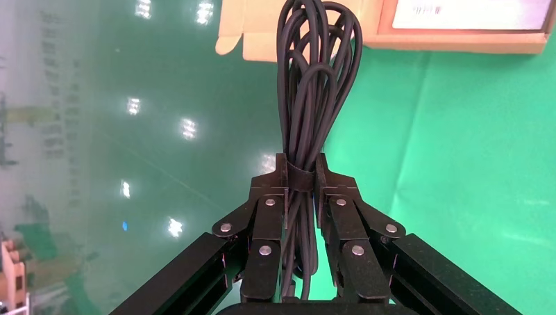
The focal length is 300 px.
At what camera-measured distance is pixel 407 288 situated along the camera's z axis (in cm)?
9.7

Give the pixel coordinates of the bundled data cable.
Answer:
(315, 92)

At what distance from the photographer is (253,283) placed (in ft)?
0.27

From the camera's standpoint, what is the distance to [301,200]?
15.5 centimetres

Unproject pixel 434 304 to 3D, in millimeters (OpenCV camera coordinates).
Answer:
(46, 43, 88)

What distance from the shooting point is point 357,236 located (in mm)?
99

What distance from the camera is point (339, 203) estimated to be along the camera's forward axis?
0.12 metres

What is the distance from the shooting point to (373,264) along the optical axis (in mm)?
87

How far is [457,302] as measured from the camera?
0.263 ft

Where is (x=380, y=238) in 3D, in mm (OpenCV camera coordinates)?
(36, 28, 105)

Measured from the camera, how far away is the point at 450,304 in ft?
0.27

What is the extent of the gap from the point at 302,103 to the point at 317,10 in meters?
0.04
